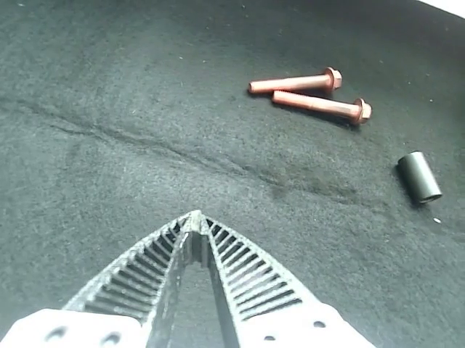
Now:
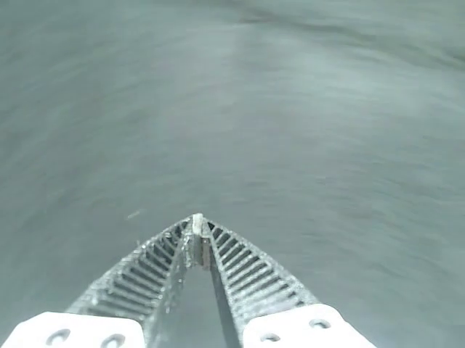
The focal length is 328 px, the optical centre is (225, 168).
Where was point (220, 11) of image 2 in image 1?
[52, 122]
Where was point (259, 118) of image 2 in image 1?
[86, 217]
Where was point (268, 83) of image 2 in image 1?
[96, 185]
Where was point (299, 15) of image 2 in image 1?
[126, 129]
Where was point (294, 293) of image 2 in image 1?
on the gripper
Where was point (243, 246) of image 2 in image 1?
on the gripper
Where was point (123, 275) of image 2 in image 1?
on the gripper
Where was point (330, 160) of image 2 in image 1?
hidden
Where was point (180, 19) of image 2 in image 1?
[10, 127]
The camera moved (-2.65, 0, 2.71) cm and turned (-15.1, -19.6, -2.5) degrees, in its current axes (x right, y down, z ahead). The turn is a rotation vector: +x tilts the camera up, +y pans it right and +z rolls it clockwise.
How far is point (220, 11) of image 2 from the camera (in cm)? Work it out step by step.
Match in image 1: (52, 122)
Lens distortion: small
Without the rotation = (52, 122) rotated by (15.1, 19.6, 2.5) degrees = (175, 33)
Shift in x = 175 - 220 = -45 px
Pixels from centre = 175 - 225 = -50 px
Depth = (focal length * move right - pixels from centre * move ahead) / shift = (328 * (-2.65) - (-50) * 2.71) / (-45) = (-869.2 - (-135.5)) / (-45) = -733.7 / (-45) = 16.3 cm
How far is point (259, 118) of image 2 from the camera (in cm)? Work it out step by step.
Match in image 1: (86, 217)
Lens distortion: small
Without the rotation = (86, 217) rotated by (15.1, 19.6, 2.5) degrees = (206, 126)
Shift in x = 206 - 259 = -53 px
Pixels from centre = 206 - 225 = -19 px
Depth = (focal length * move right - pixels from centre * move ahead) / shift = (328 * (-2.65) - (-19) * 2.71) / (-53) = (-869.2 - (-51.49)) / (-53) = -817.71 / (-53) = 15.4 cm
